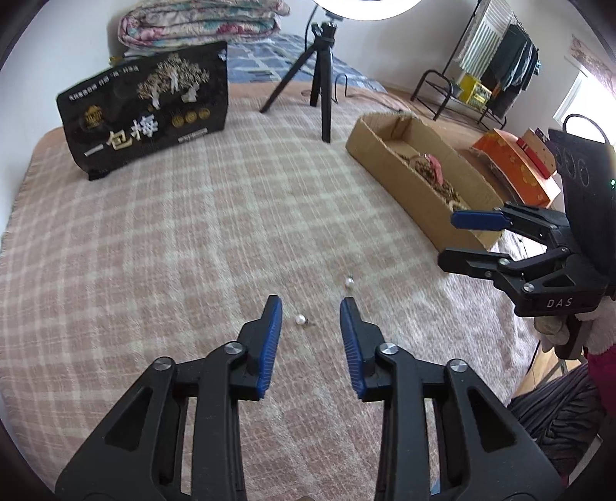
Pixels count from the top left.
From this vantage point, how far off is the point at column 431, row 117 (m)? 1.555 m
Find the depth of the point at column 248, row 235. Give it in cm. 23.4 cm
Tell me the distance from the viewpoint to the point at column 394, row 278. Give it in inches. 9.7 in
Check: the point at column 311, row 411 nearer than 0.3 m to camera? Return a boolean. True
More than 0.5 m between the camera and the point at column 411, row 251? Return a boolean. False
